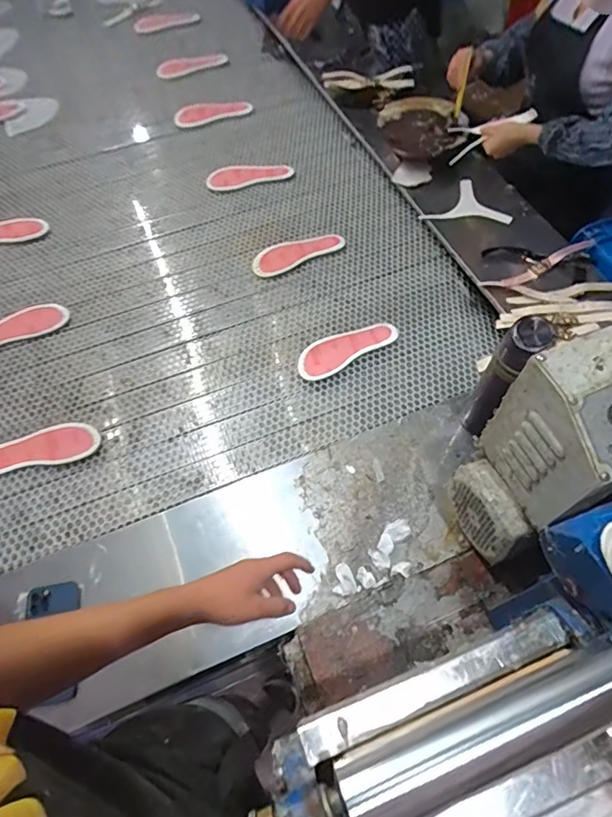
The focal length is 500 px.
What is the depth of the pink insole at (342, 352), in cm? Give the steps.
Edges: (298, 373), (393, 325)
True size ≈ 21.2 cm
Size in the image = √((393 − 298)² + (373 − 325)²) = 106 px
Distance = focal length × true size ÷ size in the image = 500 × 21.2 ÷ 106 = 100.0 cm
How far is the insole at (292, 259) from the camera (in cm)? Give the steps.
Edges: (252, 272), (340, 235)
True size ≈ 21.0 cm
Size in the image = √((340 − 252)² + (272 − 235)²) = 95 px
Distance = focal length × true size ÷ size in the image = 500 × 21.0 ÷ 95 = 110.5 cm
